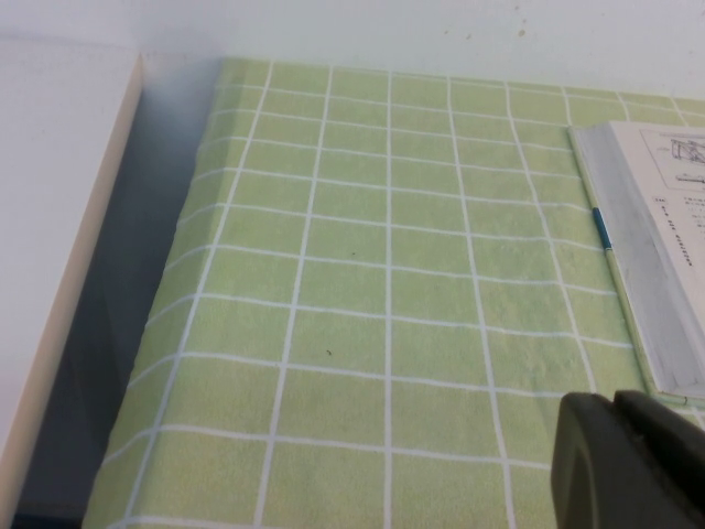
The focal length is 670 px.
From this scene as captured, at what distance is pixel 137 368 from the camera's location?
0.312m

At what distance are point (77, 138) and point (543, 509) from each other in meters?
0.360

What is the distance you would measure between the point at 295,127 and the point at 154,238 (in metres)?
0.262

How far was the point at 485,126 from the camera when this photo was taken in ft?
1.696

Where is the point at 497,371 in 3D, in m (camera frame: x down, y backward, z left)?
(0.045, -0.328, -0.072)

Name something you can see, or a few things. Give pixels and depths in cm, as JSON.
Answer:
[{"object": "white panel", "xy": [55, 220], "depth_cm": 37.8}]

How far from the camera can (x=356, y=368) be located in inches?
12.45

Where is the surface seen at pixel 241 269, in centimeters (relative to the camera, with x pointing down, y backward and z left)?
(-0.5, -35.7, 5.8)

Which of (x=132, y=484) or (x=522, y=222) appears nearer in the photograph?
(x=132, y=484)

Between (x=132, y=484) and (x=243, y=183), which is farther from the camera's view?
(x=243, y=183)

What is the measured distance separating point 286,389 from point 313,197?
15.3cm

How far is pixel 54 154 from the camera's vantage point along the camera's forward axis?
426 mm

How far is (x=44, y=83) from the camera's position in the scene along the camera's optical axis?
490 millimetres

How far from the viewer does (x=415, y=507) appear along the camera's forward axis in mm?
267

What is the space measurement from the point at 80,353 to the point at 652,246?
620mm

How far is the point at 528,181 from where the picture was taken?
464mm

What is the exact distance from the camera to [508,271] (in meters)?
0.388
